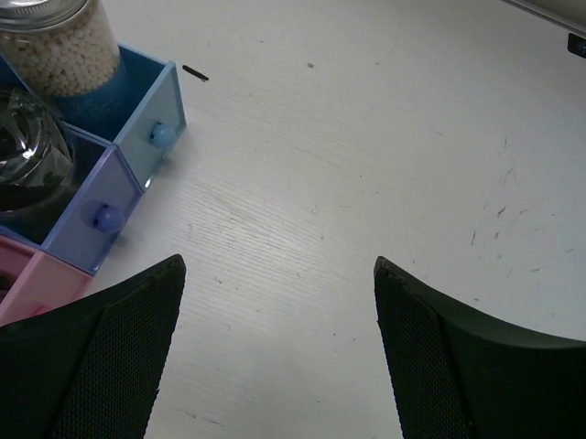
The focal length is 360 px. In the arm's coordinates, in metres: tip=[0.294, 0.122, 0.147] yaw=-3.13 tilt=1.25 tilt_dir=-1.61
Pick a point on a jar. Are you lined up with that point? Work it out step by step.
Jar: pixel (27, 168)
Going straight down, the gripper lands at: (259, 308)
Gap right in the image ≈ -0.120 m
Gap up in the image ≈ 0.048 m
Image right, in the arm's axes = (cos(yaw), sin(yaw)) = (cos(-3.13), sin(-3.13)) = (-1.000, -0.012)
Image up, in the arm's axes = (-sin(yaw), cos(yaw)) = (0.012, -1.000)
Move = gap right × image right + gap up × image up = -0.120 × (-1.000, -0.012) + 0.048 × (0.012, -1.000) = (0.121, -0.047) m
Target = tip + move = (0.294, 0.122) + (0.121, -0.047) = (0.415, 0.075) m
Distance to move = √(0.121² + (-0.047)²) = 0.130 m
Lined up (within 0.02 m)? 0.130 ≥ 0.02, so no
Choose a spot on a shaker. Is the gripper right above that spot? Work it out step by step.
Shaker: pixel (59, 47)
Going straight down, the gripper lands at: (259, 308)
Gap right in the image ≈ -0.111 m
Gap up in the image ≈ 0.106 m
Image right, in the arm's axes = (cos(yaw), sin(yaw)) = (cos(-3.13), sin(-3.13)) = (-1.000, -0.012)
Image up, in the arm's axes = (-sin(yaw), cos(yaw)) = (0.012, -1.000)
Move = gap right × image right + gap up × image up = -0.111 × (-1.000, -0.012) + 0.106 × (0.012, -1.000) = (0.112, -0.105) m
Target = tip + move = (0.294, 0.122) + (0.112, -0.105) = (0.406, 0.017) m
Distance to move = √(0.112² + (-0.105)²) = 0.154 m
Lined up (within 0.02 m)? 0.154 ≥ 0.02, so no
